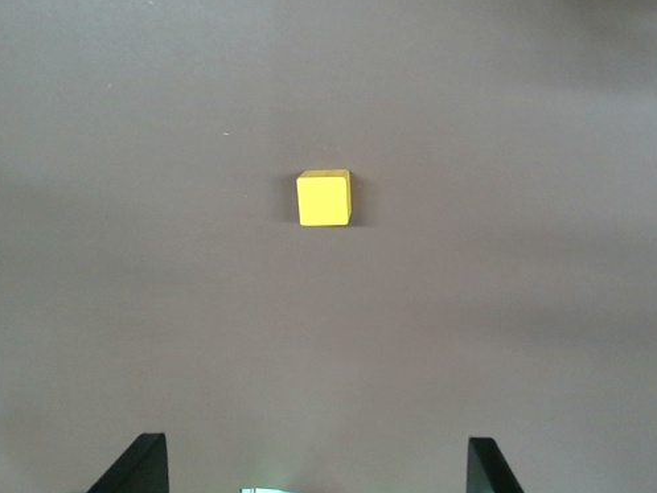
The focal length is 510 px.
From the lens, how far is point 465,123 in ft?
1.721

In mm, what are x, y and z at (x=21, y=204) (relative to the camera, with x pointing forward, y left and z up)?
(613, 357, 49)

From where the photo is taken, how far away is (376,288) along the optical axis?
23.30 inches

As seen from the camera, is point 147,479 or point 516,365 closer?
point 147,479

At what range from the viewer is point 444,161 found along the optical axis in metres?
0.539

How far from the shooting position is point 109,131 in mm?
575

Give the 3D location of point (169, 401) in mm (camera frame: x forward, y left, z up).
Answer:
(673, 207, -203)

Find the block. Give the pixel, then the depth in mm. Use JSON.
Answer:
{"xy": [323, 197], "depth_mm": 519}

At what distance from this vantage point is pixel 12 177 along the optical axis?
1.985 feet

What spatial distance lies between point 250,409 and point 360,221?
290mm

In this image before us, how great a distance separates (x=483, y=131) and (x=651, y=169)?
0.180m

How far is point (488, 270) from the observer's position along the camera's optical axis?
568 mm

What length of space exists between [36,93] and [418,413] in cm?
57.3

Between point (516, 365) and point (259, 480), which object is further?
point (259, 480)

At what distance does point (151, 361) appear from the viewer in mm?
658

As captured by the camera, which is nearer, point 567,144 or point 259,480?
point 567,144

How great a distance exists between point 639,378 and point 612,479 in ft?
0.491

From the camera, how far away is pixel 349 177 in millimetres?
549
